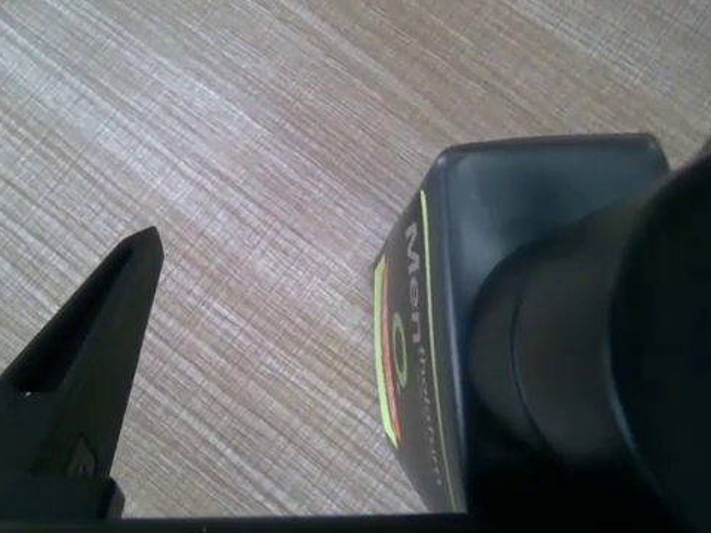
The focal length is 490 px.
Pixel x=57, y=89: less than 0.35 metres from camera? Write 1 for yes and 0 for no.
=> 1
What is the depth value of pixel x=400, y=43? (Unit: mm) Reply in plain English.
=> The distance from the camera to pixel x=400, y=43 is 174 millimetres.
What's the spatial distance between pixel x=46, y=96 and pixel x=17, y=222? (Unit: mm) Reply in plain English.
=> Measured in 3D, the distance from pixel x=46, y=96 to pixel x=17, y=222 is 48 millimetres.
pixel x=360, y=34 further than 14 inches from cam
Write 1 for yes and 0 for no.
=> 0
